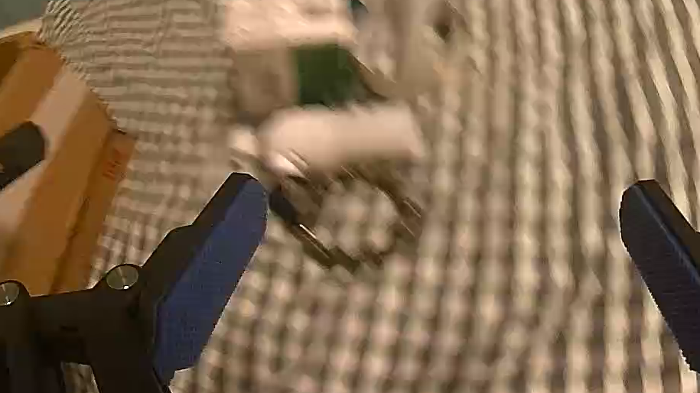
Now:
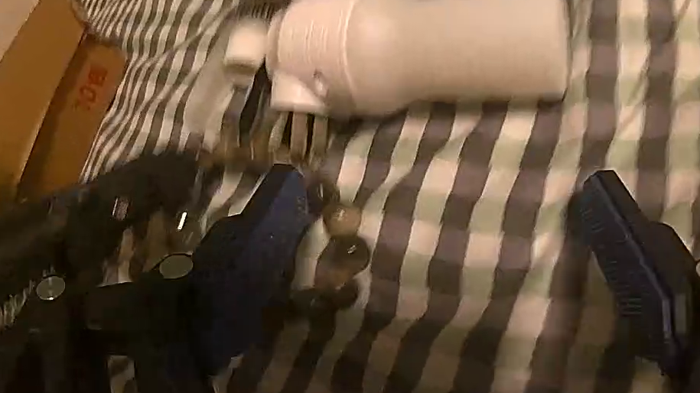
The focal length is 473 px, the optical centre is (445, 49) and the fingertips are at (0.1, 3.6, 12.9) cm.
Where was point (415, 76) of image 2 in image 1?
[342, 154]
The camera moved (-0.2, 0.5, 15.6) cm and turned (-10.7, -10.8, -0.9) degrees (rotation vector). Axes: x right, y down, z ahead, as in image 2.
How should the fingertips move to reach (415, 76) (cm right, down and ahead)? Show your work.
Same point in image 1: (342, 154)
Lens distortion: too large to triangulate
Estimated depth ≈ 14.2 cm
Right of the camera = (x − centre x) × depth / focal length = (415 − 445) × 14.2 / 473 = -0.9 cm
Down from the camera = (y − centre y) × depth / focal length = (76 − 49) × 14.2 / 473 = 0.8 cm
Offset = (right, down, depth) − fingertips = (-0.9, 0.8, 14.2) − (0.1, 3.6, 12.9) = (-1.0, -2.8, 1.3) cm
Would the fingertips close on that exact spot? no
